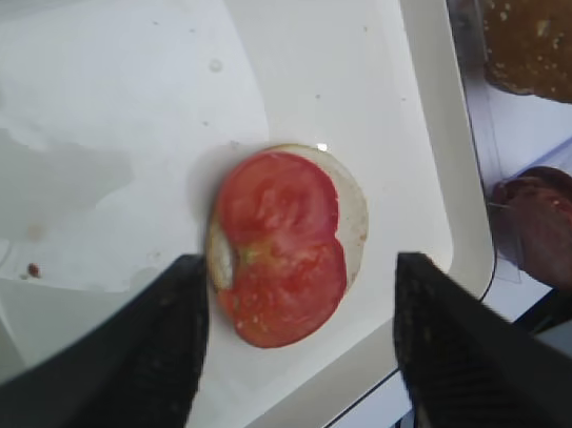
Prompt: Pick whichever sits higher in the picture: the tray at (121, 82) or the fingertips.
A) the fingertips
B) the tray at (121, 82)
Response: B

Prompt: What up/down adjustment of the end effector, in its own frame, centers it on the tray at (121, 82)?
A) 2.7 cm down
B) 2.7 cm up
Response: B

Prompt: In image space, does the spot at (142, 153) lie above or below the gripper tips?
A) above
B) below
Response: A

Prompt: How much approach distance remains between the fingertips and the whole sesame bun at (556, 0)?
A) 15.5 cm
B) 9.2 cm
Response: A

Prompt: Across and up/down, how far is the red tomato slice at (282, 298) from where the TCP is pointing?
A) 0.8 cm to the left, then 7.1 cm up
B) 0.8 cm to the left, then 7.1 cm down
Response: B

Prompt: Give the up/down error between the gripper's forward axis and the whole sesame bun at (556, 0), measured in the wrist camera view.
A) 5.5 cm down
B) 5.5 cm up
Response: B

